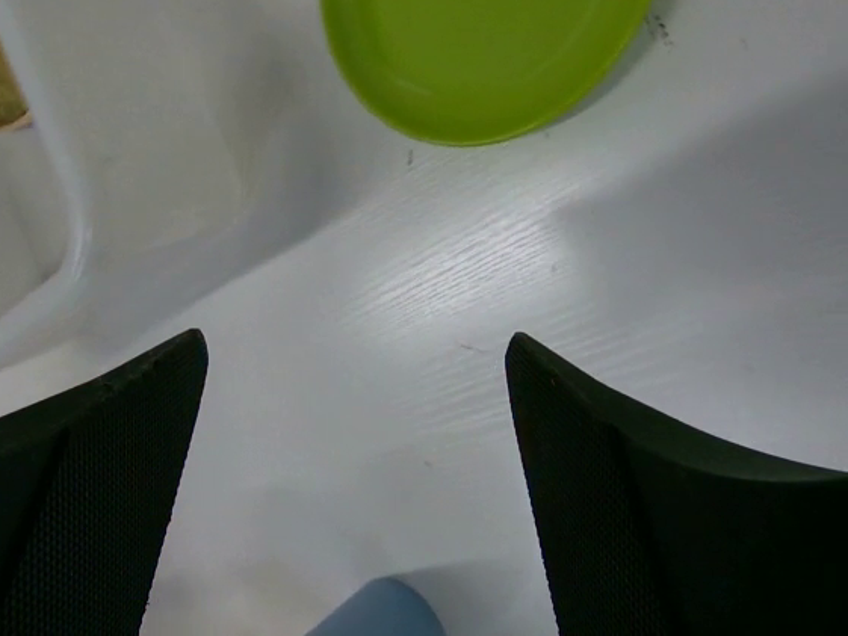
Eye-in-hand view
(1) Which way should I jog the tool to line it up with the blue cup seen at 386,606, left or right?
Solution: Right, that's it.
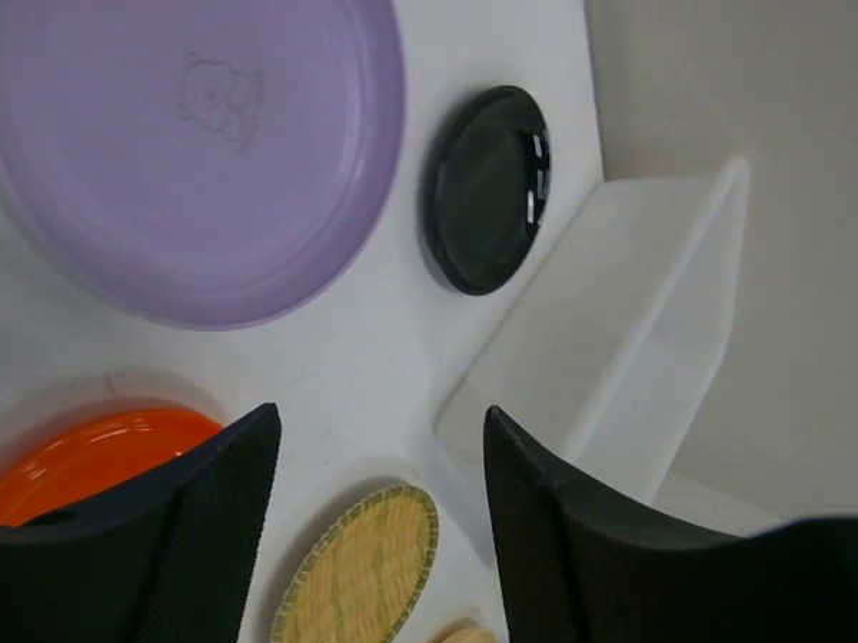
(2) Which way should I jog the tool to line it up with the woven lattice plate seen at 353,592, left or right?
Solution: Left, that's it.
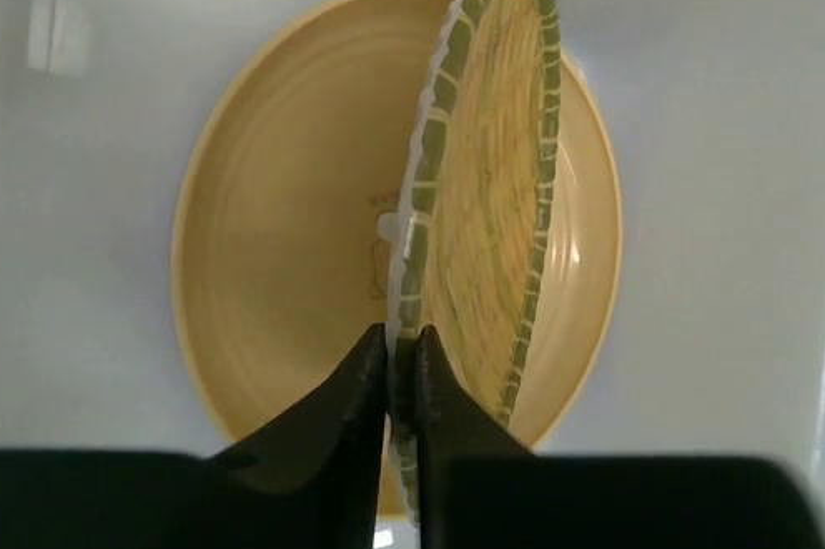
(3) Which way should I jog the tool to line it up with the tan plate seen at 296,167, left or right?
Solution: Left, that's it.
